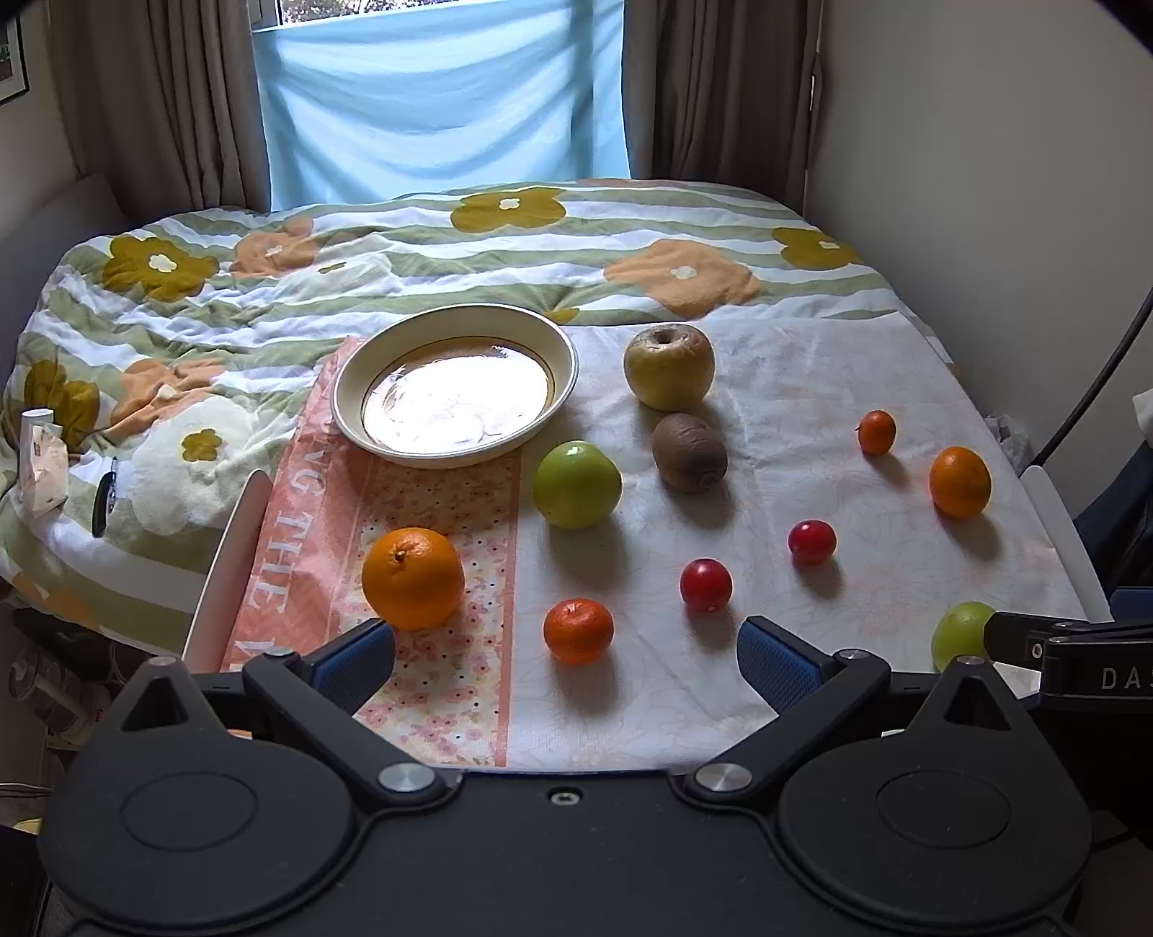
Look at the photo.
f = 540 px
Operator: Along the viewing direction, how far away is the large orange at (410, 577) in inches? A rough figure will do. Write numbers in words.
Robot: eleven inches
Operator: What does the green apple at (578, 479) measure across in inches? A rough figure will do. Write numbers in words.
Robot: two inches
Operator: Between the cream bowl and the green apple at (578, 479), which is at greater depth?
Robot: the cream bowl
Operator: the large orange at (410, 577) how wide
Give it in inches. A rough figure will do. Write numbers in words.
Robot: two inches
